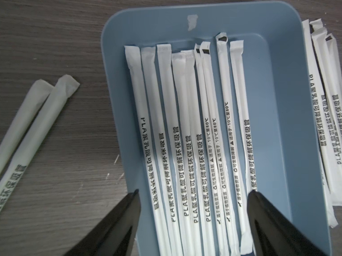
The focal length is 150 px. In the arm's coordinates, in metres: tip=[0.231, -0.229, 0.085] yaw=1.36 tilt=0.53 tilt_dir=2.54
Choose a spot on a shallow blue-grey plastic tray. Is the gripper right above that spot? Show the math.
Shallow blue-grey plastic tray: at (281, 104)
Spot straight below the gripper: (176, 170)
Error right in the picture: about 0.125 m
Error up in the picture: about 0.067 m
Picture right, in the arm's axes = (cos(yaw), sin(yaw)) = (cos(1.36), sin(1.36)) = (0.209, 0.978)
Picture up, in the arm's axes = (-sin(yaw), cos(yaw)) = (-0.978, 0.209)
Move = error right * picture right + error up * picture up = 0.125 * (0.209, 0.978) + 0.067 * (-0.978, 0.209) = (-0.039, 0.136) m
Target = tip + move = (0.231, -0.229) + (-0.039, 0.136) = (0.192, -0.093) m
Length of the move = sqrt((-0.039)^2 + 0.136^2) = 0.141 m
Lined up (within 0.02 m)? 0.141 >= 0.02, so no
